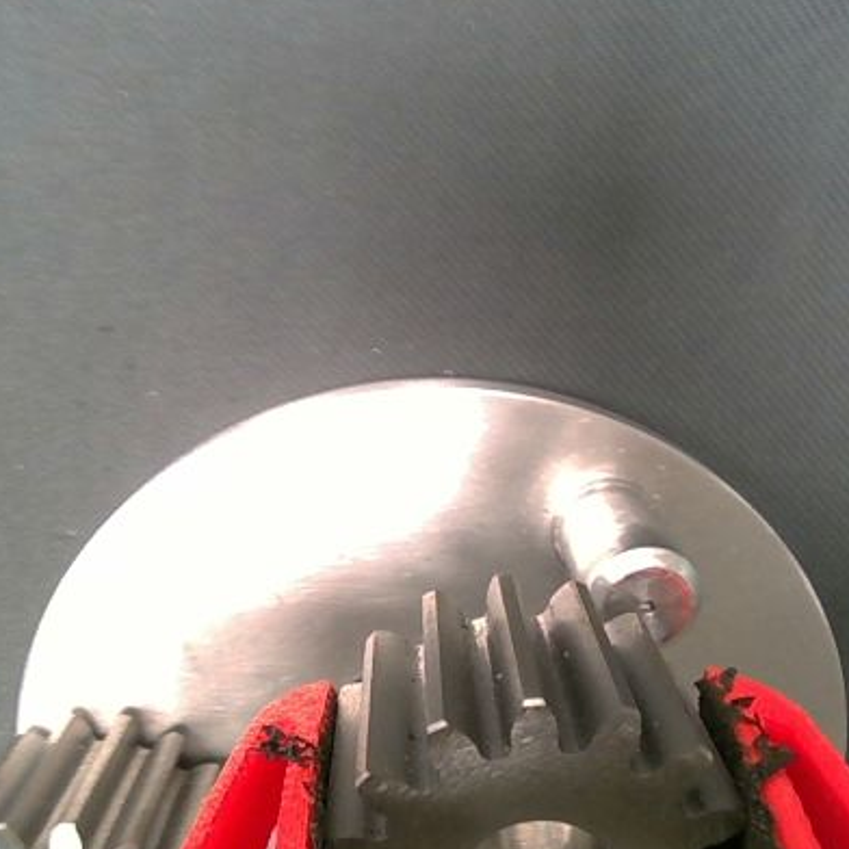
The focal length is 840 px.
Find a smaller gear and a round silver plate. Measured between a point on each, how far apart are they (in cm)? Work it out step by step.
Smaller gear: pixel (514, 837), depth: about 8.5 cm
Round silver plate: pixel (351, 536), depth: about 12.7 cm
Gap across the image: about 3.6 cm
Depth gap = 12.7 - 8.5 = 4.2 cm
Total distance = sqrt(gap across the image^2 + depth gap^2) = sqrt(3.6^2 + 4.2^2) = 5.5 cm
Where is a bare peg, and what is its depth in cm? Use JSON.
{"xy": [627, 553], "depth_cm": 11.2}
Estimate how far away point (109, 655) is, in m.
0.132
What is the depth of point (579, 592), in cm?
9.7
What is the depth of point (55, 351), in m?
0.122
